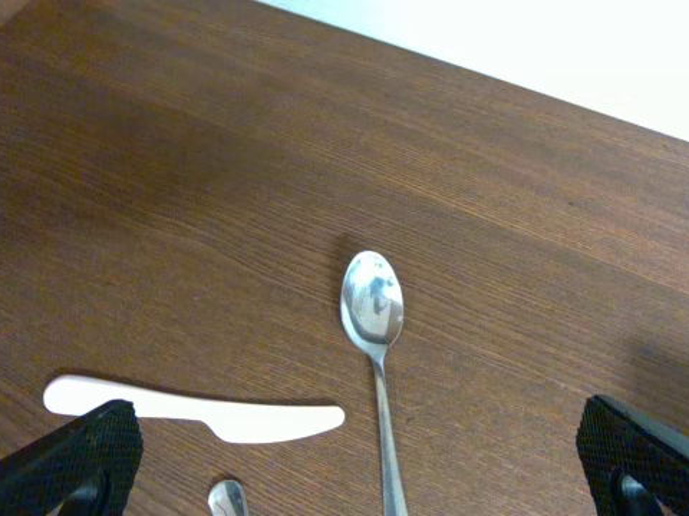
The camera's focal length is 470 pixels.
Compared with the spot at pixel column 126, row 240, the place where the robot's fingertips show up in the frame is lower.
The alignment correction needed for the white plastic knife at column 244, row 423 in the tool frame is 70 millimeters to the left and 137 millimeters down.
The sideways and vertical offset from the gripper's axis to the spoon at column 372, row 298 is 6 millimeters to the right and 80 millimeters down.
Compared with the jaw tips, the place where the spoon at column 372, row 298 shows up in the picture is higher.
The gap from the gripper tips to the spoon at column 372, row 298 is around 201 millimeters.
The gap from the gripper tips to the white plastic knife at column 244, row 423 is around 205 millimeters.
